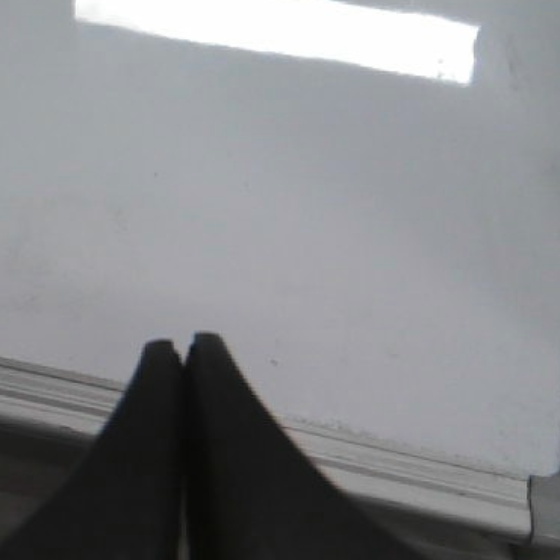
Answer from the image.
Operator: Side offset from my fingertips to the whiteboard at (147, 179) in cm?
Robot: left 1.1 centimetres
